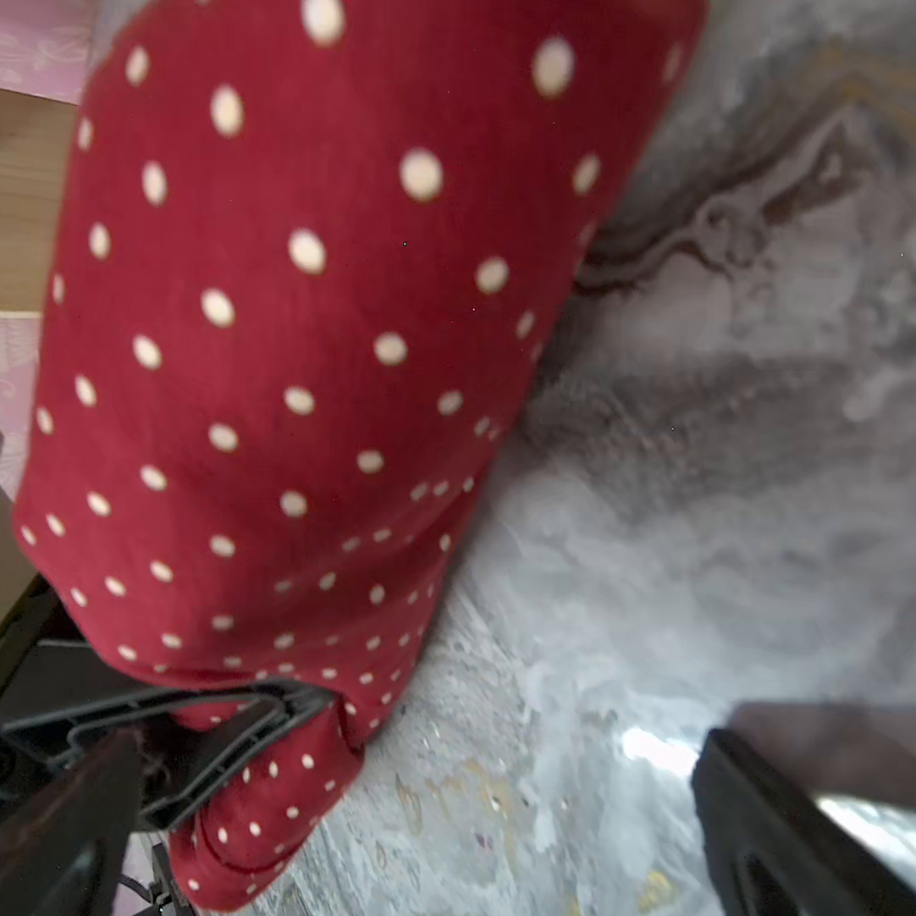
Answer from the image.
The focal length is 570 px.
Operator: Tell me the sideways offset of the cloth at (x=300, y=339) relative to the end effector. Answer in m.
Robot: left by 0.013 m
